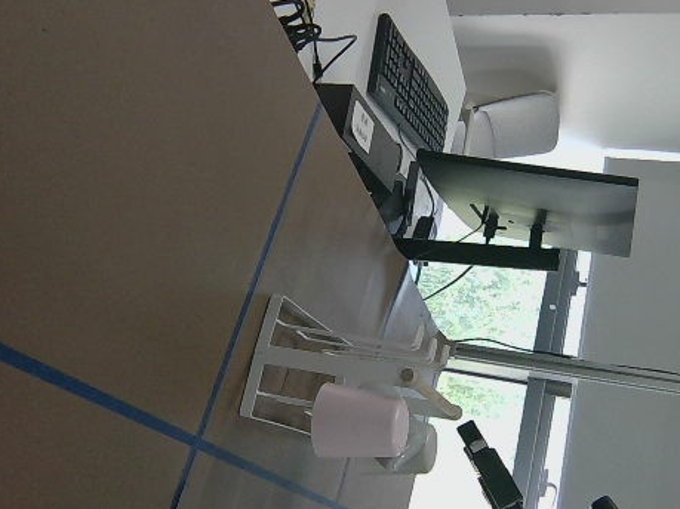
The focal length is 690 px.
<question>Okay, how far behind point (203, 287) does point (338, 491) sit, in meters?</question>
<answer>Point (338, 491) is 0.346 meters farther back.</answer>
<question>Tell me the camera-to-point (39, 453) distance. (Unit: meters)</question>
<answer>It's about 0.467 meters away.</answer>
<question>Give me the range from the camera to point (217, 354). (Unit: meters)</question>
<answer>It's roughly 0.652 meters from the lens.</answer>
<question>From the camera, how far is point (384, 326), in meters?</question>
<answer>Estimated at 1.075 meters.</answer>
